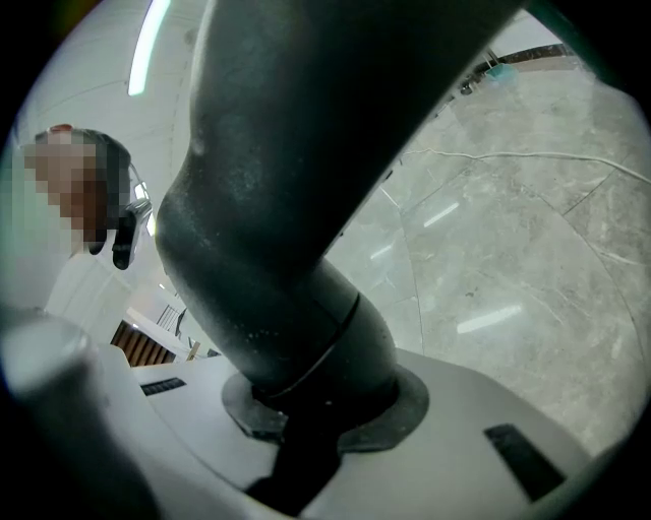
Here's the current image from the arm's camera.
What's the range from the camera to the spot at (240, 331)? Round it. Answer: about 0.07 meters
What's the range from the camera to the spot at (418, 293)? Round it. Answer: about 0.38 meters
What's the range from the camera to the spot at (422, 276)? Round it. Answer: about 0.39 meters
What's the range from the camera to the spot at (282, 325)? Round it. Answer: about 0.07 meters
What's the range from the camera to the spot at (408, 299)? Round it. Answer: about 0.39 meters
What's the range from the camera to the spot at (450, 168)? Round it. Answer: about 0.51 meters
